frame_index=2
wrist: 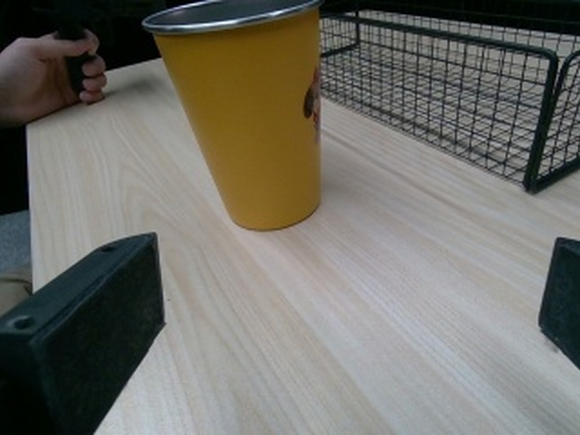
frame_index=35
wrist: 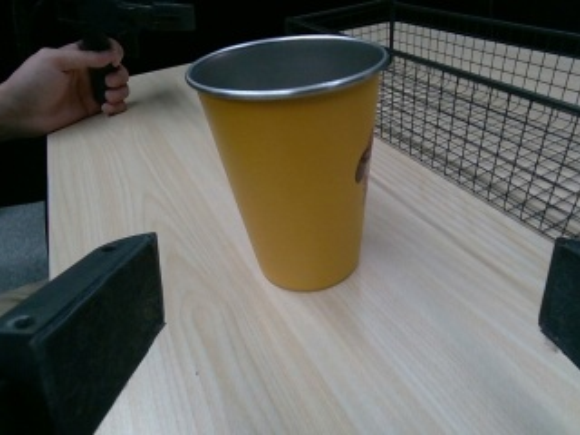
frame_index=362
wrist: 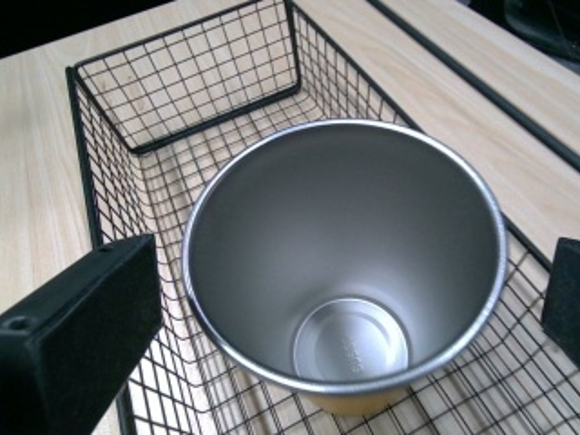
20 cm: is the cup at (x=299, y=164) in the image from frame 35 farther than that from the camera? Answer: no
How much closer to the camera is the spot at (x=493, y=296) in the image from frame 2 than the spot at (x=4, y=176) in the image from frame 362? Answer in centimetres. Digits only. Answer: 14.8
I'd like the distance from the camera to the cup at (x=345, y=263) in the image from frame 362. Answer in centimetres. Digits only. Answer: 18.6
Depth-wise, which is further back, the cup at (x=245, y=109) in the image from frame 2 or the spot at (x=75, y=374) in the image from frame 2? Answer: cup at (x=245, y=109) in the image from frame 2
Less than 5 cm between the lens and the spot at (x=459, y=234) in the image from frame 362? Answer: no
